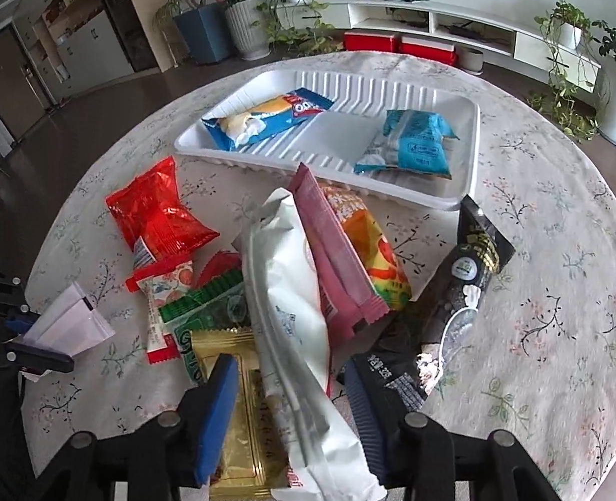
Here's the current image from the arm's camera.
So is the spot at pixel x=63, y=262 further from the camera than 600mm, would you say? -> No.
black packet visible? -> Yes.
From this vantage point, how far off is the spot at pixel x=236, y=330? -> 145mm.
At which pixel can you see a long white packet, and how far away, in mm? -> x=288, y=317, 130mm
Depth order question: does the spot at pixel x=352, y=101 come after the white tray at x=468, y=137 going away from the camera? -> Yes.
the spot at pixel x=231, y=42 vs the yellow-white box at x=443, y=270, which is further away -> I can't answer that: there isn't a yellow-white box in the photo.
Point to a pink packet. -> x=333, y=257
